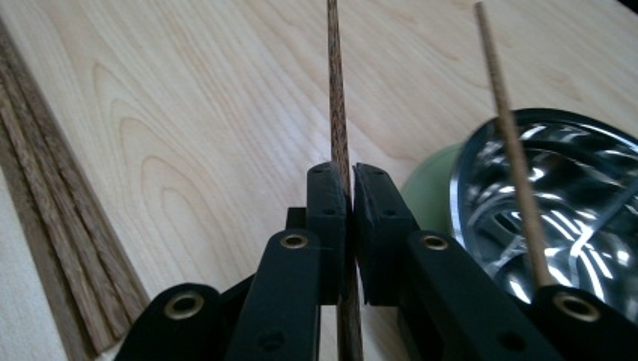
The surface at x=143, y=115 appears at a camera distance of 7.2 in.
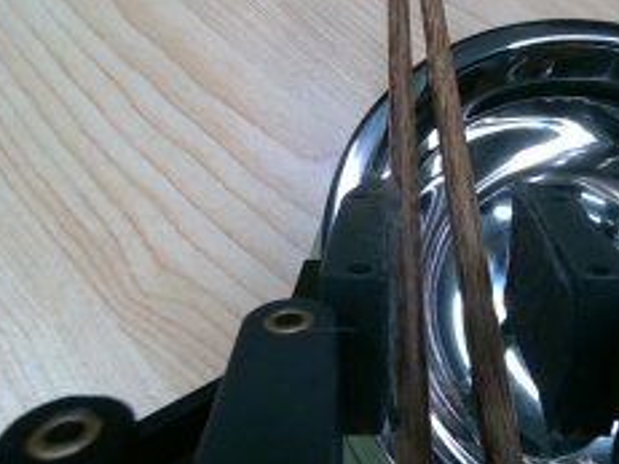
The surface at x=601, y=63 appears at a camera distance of 5.7 in.
